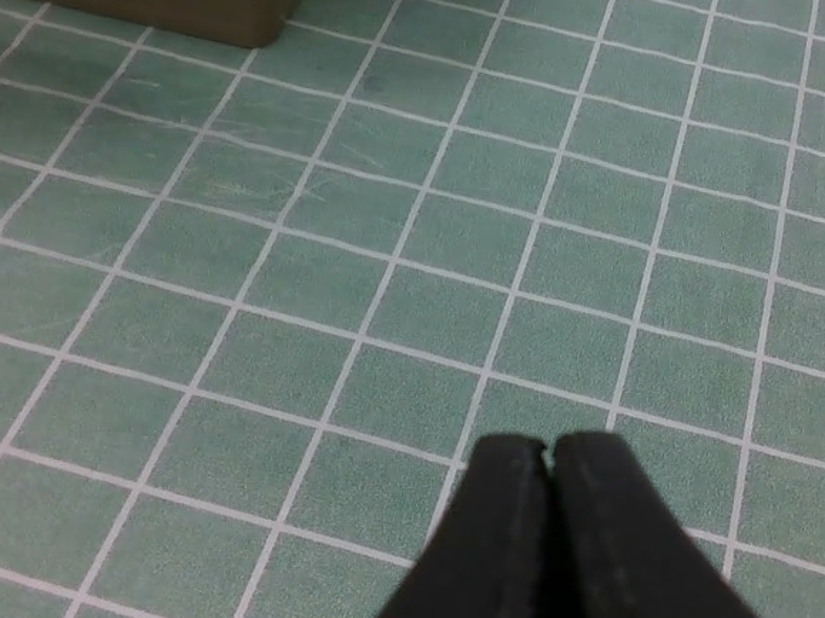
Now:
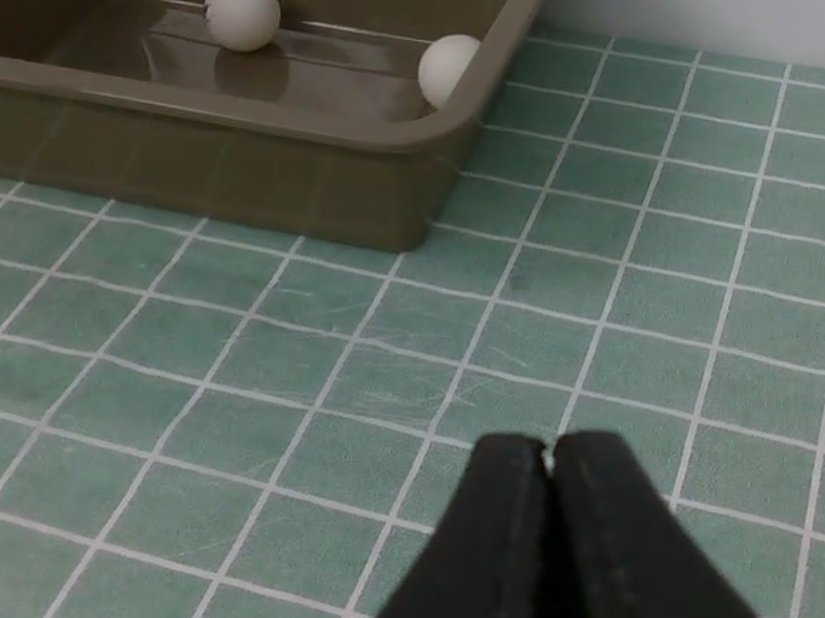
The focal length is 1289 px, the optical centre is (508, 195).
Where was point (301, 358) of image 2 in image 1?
[148, 148]
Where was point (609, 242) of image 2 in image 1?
[463, 48]
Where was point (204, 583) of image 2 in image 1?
[46, 359]
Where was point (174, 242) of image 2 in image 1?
[15, 26]
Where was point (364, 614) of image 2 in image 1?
[209, 394]
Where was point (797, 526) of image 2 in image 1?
[626, 317]
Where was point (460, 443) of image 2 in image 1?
[308, 234]
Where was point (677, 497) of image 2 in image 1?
[520, 292]
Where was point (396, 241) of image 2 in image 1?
[249, 36]
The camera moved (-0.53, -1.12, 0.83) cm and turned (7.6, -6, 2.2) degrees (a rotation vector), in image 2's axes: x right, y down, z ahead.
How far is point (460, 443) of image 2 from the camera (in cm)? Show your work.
Match in image 1: (308, 234)
Lens distortion: small
Corrected for the turn = (308, 234) rotated by (-7.6, 6, -2.2) degrees = (448, 411)
Shift in y = 411 - 443 = -32 px
Pixels from centre = 411 - 195 = 216 px
Depth = (focal length * move down - pixels from centre * move ahead) / shift = (1289 * (-1.12) - 216 * 0.83) / (-32) = (-1443.68 - 179.28) / (-32) = -1622.96 / (-32) = 50.7 cm
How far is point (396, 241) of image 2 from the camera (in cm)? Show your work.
Match in image 1: (249, 36)
Lens distortion: small
Corrected for the turn = (249, 36) rotated by (-7.6, 6, -2.2) degrees = (386, 216)
Shift in y = 216 - 241 = -25 px
Pixels from centre = 216 - 195 = 21 px
Depth = (focal length * move down - pixels from centre * move ahead) / shift = (1289 * (-1.12) - 21 * 0.83) / (-25) = (-1443.68 - 17.43) / (-25) = -1461.11 / (-25) = 58.4 cm
